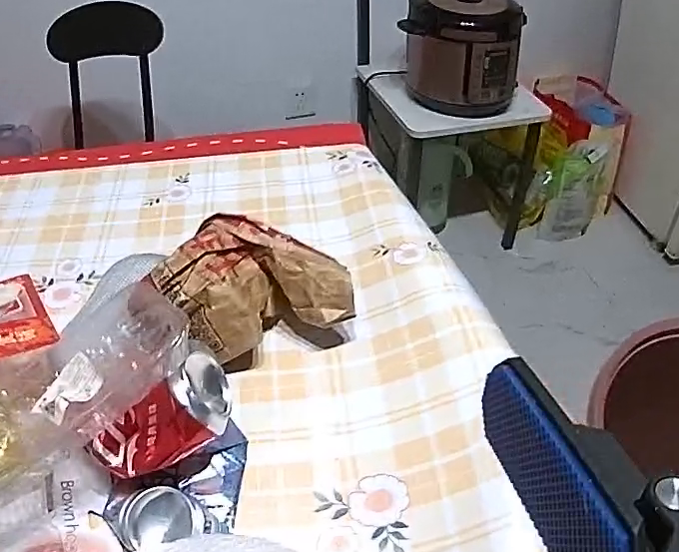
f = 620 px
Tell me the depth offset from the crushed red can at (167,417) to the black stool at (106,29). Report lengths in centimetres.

approx. 69.6 cm

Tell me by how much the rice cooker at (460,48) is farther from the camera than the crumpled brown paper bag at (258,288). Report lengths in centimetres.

approx. 75.4 cm

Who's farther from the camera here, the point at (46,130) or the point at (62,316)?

the point at (46,130)

